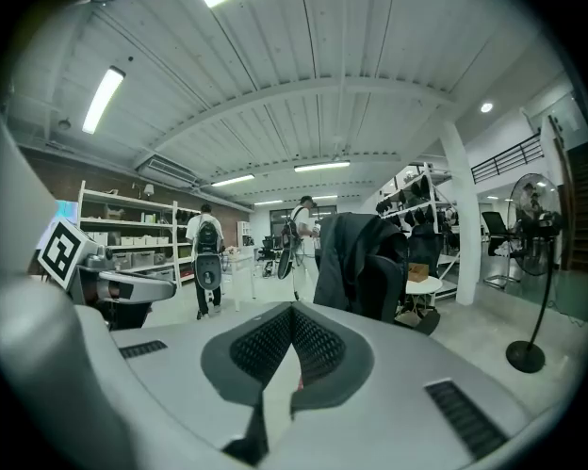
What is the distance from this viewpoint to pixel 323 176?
4312mm

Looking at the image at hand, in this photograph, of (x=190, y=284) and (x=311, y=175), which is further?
(x=311, y=175)

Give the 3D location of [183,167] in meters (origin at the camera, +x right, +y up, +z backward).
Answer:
(-2.739, 1.657, -2.791)

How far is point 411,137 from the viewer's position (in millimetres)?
2080

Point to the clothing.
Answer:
[348,256]

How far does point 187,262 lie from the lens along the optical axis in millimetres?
3425

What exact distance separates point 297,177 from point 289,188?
93.2 centimetres

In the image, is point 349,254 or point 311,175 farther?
point 311,175

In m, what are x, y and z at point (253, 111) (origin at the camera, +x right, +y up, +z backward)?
(-0.600, 1.830, -1.669)

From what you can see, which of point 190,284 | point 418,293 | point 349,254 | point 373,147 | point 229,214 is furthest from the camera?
point 229,214

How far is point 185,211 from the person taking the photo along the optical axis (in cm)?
310.1

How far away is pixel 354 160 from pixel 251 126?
2.40 metres

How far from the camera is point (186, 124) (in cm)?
152.4

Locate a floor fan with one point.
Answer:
[530,266]

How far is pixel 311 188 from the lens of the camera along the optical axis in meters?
5.13

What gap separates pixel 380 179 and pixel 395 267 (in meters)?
4.89

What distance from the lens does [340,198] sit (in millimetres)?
5228

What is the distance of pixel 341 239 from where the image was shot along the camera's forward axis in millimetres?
474

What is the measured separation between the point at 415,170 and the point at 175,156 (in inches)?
367.85
